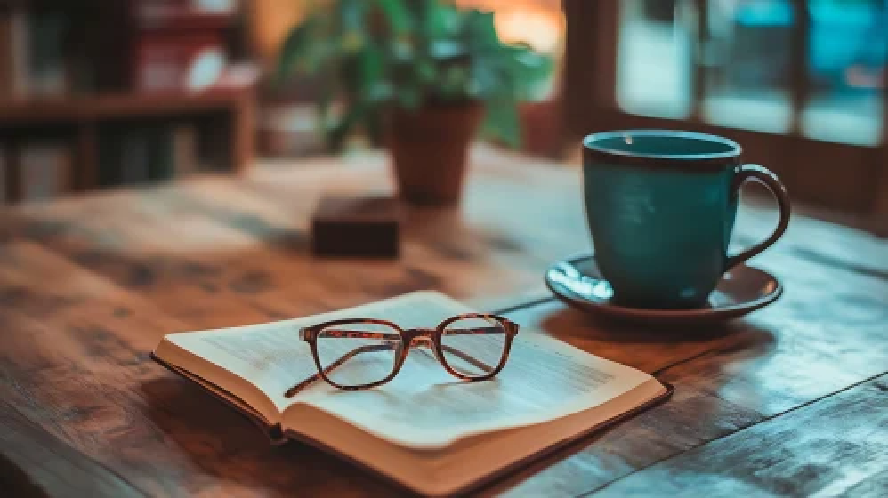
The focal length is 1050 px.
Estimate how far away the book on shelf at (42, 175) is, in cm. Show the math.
Edges: (45, 142), (45, 199)
True size: about 13.6 cm
Apparent size = 199 - 142 = 57 px
Distance from the camera = focal length * true size / apparent size = 1050 * 13.6 / 57 = 250.5 cm
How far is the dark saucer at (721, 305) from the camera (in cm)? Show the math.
Edges: (544, 283), (781, 296)
True size: about 21.3 cm
Apparent size = sqrt((781 - 544)^2 + (296 - 283)^2) = 237 px
Distance from the camera = focal length * true size / apparent size = 1050 * 21.3 / 237 = 94.4 cm
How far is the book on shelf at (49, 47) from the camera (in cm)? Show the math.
Edges: (45, 12), (48, 94)
True size: about 20.9 cm
Apparent size = sqrt((48 - 45)^2 + (94 - 12)^2) = 82 px
Distance from the camera = focal length * true size / apparent size = 1050 * 20.9 / 82 = 267.6 cm
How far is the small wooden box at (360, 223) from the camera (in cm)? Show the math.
Edges: (311, 226), (399, 226)
True size: about 9.8 cm
Apparent size = 399 - 311 = 88 px
Distance from the camera = focal length * true size / apparent size = 1050 * 9.8 / 88 = 116.9 cm
